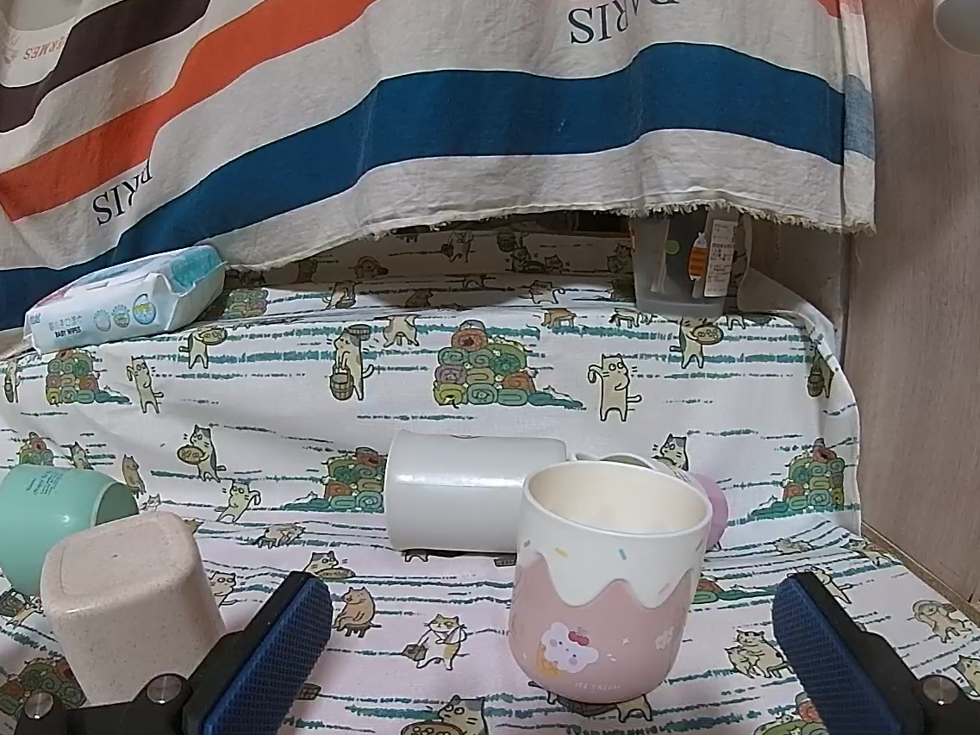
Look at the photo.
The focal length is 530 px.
(1) If the white cup at column 608, row 538 and the wipes pack at column 154, row 293 were packed in a box in reverse order from how the photo shows them, which side would the wipes pack at column 154, row 293 be on, right or left?
Options: left | right
Solution: right
(2) Would nudging the camera rightward bring the wipes pack at column 154, row 293 closer to the middle of the view?
Options: no | yes
Solution: no
(3) Suppose a person claims the white cup at column 608, row 538 is farther from the lens than the wipes pack at column 154, row 293. Is that person right or wrong?
Options: right | wrong
Solution: wrong
